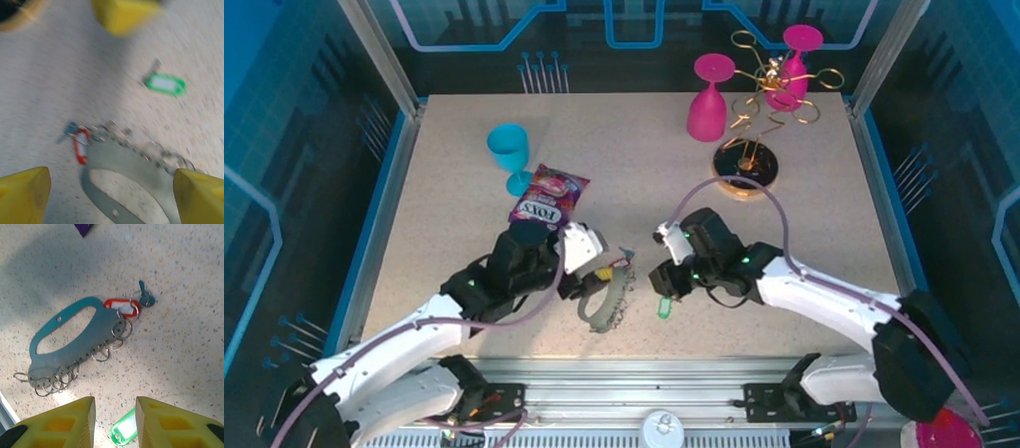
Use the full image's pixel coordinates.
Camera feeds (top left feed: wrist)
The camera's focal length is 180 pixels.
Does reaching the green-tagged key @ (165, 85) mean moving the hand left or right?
right

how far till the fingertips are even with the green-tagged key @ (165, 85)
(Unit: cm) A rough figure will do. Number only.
16

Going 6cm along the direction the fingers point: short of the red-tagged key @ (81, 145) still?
yes

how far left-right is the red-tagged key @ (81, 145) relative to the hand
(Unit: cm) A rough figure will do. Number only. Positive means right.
-4

